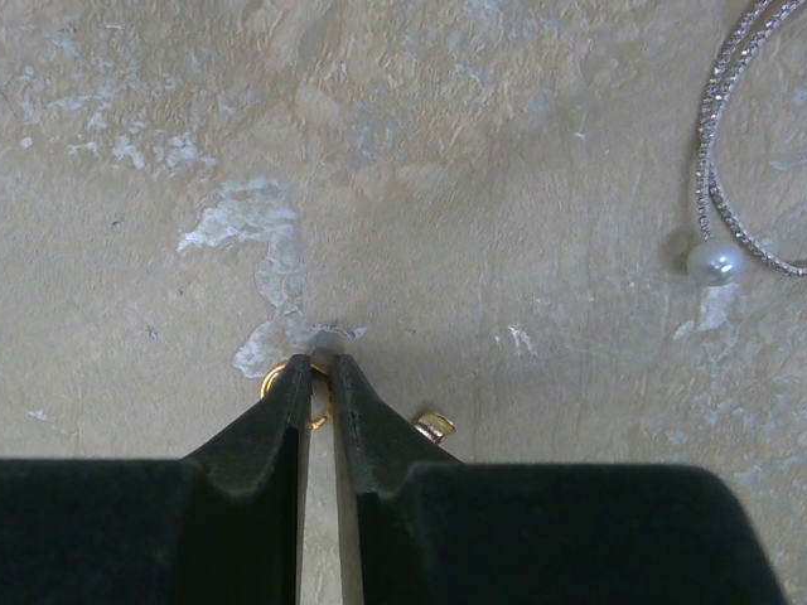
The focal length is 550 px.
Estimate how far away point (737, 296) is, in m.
0.141
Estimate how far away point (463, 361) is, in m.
0.150
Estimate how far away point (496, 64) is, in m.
0.132
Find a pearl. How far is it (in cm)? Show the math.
Location: (715, 257)
Edge pixels: (716, 241), (716, 286)
Span in the image = 286 - 241 = 45 px
Real span: about 1.1 cm
Depth = focal length * real span / span in the image = 550 * 1.1 / 45 = 13.4 cm
